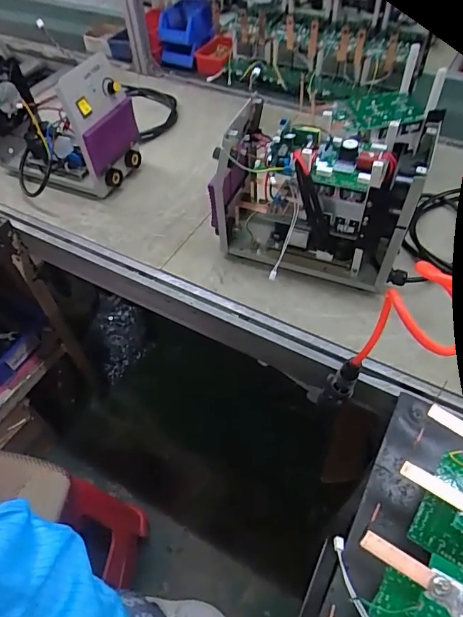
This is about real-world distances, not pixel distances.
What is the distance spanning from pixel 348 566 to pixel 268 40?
43.31 inches

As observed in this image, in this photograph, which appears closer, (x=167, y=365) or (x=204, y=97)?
(x=204, y=97)

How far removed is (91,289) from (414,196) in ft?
3.817

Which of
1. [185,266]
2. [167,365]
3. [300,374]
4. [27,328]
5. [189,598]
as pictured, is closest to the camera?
[300,374]

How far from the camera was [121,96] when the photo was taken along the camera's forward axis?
2.691 feet

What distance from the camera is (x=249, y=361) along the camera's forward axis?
1444 millimetres

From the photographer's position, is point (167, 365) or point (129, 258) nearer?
point (129, 258)

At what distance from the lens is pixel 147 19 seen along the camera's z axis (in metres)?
1.153

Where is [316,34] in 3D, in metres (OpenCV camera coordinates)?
(0.197, -0.636, 1.009)

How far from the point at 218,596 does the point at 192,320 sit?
75.0 centimetres

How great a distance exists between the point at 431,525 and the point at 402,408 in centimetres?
16.1

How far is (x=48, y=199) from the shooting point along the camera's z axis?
92.5cm

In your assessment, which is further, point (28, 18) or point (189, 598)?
point (28, 18)

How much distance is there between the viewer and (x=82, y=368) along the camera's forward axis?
1232mm

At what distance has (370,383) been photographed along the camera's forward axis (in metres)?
0.627

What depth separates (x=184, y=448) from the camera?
133.7 cm

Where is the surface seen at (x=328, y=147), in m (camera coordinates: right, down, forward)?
(0.146, -0.241, 0.653)

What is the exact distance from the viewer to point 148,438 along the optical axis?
1.355 meters

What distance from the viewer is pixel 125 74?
1.280 metres

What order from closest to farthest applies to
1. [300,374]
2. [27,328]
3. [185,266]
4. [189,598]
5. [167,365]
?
[300,374] → [185,266] → [189,598] → [27,328] → [167,365]

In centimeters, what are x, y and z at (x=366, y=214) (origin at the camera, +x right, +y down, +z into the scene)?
(19.7, -13.8, 63.6)

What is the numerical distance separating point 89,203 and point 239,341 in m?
0.453

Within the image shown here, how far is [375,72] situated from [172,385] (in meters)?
1.058
